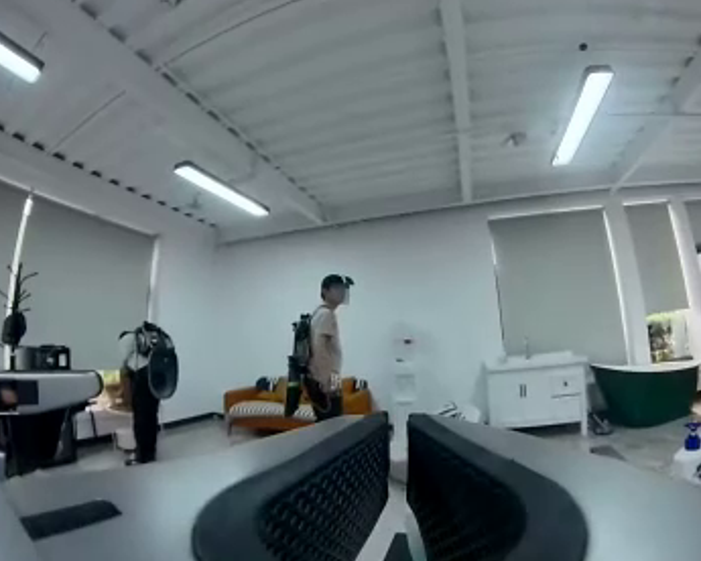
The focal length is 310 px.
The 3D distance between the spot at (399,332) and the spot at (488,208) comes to 1.86 meters.
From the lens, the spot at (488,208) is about 3.41 meters away.
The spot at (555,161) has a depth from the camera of 2.14 meters.
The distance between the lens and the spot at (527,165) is 2.81 meters.
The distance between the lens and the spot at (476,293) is 3.33 meters.
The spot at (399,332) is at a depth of 3.50 meters.
